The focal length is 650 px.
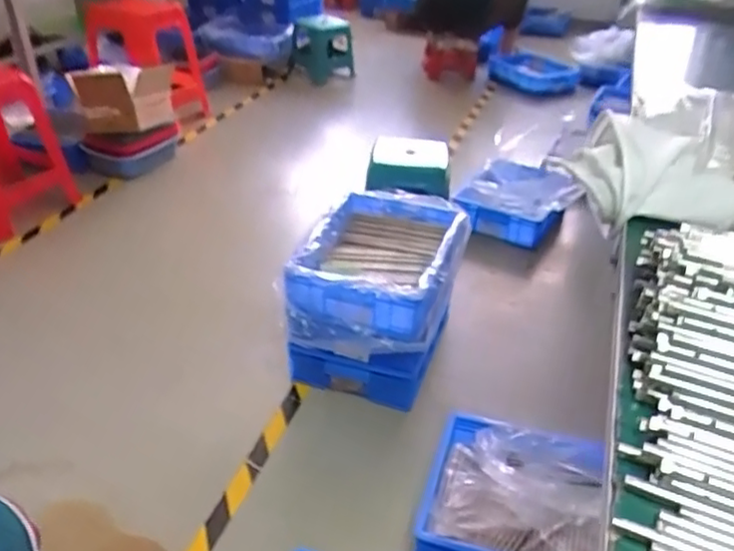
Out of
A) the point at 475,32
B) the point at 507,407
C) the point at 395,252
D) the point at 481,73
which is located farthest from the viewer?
the point at 481,73

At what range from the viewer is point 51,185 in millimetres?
1865

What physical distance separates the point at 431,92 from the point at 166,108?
1.081m

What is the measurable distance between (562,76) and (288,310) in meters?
1.799

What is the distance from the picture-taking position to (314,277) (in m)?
1.275

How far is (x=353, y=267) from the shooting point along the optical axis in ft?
4.824

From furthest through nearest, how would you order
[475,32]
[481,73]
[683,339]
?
[481,73]
[475,32]
[683,339]

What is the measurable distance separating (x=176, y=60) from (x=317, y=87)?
574 mm

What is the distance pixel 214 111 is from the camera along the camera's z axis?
231.9 cm

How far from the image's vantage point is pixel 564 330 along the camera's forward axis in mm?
1740

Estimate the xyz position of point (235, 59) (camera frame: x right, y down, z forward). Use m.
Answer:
(-0.463, -0.763, 2.321)

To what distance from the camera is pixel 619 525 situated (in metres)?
0.361

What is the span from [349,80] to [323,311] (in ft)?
4.761

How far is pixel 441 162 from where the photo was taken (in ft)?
5.658

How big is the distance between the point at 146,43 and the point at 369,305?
1.481 metres

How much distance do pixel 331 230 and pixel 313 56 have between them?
1206 mm

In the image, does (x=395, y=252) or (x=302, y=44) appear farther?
(x=302, y=44)

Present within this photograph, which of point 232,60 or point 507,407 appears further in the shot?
point 232,60

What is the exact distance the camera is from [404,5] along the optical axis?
8.134 feet

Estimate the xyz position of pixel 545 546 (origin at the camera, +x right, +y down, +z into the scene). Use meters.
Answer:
(0.297, 0.451, 1.085)

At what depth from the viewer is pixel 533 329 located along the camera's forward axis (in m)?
1.790

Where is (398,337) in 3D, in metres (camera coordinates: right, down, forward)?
(0.064, 0.126, 1.318)

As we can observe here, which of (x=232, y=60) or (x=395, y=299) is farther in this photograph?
(x=232, y=60)
